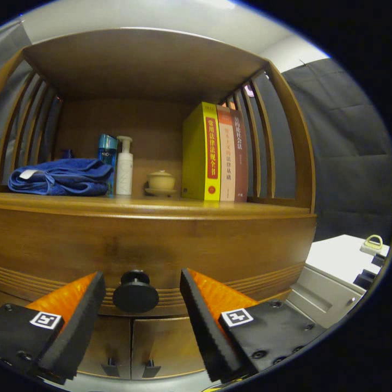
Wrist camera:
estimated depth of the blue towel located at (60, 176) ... 215 mm
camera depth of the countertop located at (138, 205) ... 168 mm
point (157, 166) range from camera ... 544 mm
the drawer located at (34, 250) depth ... 118 mm
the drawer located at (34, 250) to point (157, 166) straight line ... 463 mm
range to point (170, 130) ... 562 mm
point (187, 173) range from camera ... 515 mm
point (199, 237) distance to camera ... 182 mm
